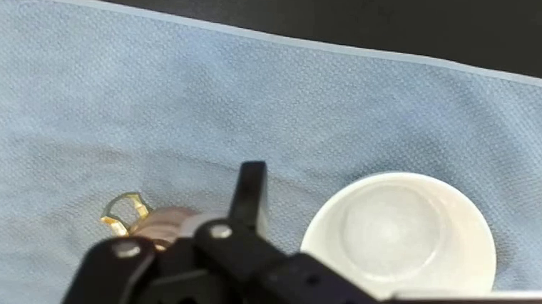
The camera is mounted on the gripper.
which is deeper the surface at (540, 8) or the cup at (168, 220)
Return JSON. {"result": "cup at (168, 220)"}
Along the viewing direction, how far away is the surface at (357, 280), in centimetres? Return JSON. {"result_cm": 48.7}
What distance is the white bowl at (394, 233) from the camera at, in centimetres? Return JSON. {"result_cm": 47.7}
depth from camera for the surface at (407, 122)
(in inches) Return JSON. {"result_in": 18.3}
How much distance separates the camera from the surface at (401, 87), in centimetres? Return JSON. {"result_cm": 45.6}
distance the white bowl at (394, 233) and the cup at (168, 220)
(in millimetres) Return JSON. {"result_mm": 207}
